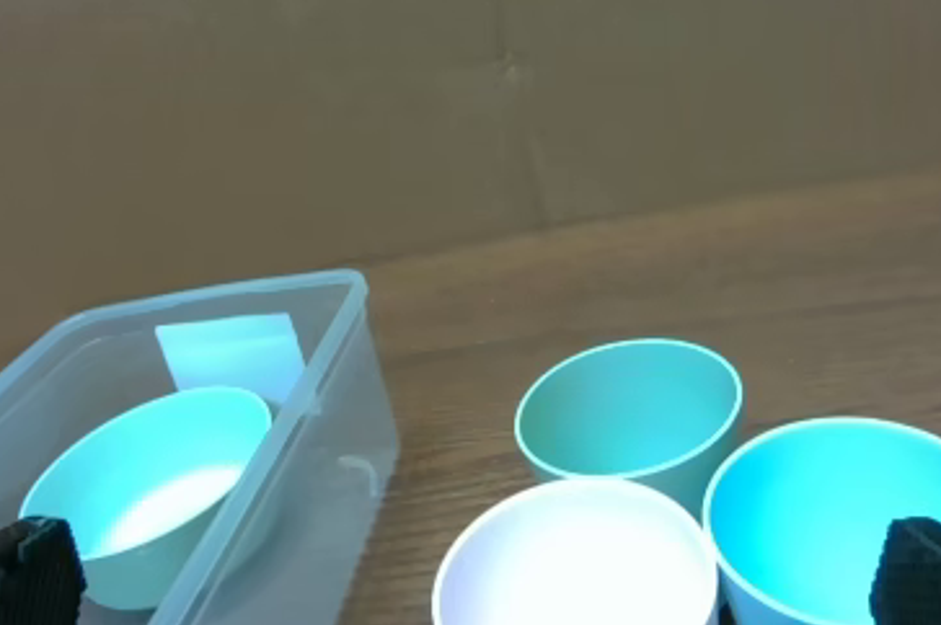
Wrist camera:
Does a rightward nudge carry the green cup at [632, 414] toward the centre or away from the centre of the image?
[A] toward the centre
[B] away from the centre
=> [B] away from the centre
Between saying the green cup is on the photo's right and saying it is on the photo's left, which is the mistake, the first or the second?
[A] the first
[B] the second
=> [B] the second
